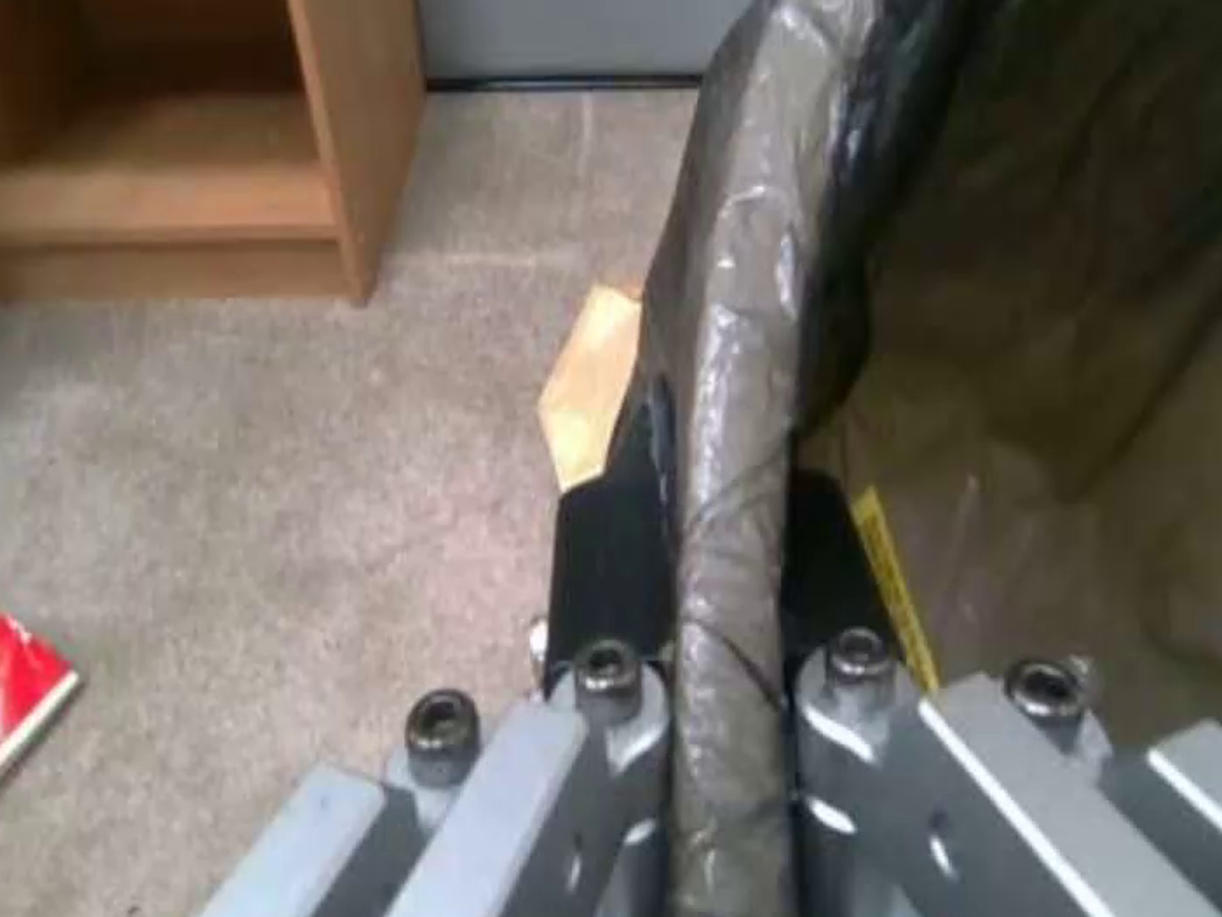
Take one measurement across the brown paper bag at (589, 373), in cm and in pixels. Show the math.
Real size ~ 15.6 cm
Opposite edges: (556, 482), (617, 286)
Size in the image = sqrt((617 - 556)**2 + (482 - 286)**2) = 205 px
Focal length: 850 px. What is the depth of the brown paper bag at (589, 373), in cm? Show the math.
Distance = focal length * real size / size in the image = 850 * 15.6 / 205 = 64.7 cm
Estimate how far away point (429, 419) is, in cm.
72.4
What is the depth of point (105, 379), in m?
0.766
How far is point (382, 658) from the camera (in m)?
0.598
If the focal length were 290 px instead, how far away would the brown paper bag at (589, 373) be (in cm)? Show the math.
Distance = focal length * real size / size in the image = 290 * 15.6 / 205 = 22.1 cm
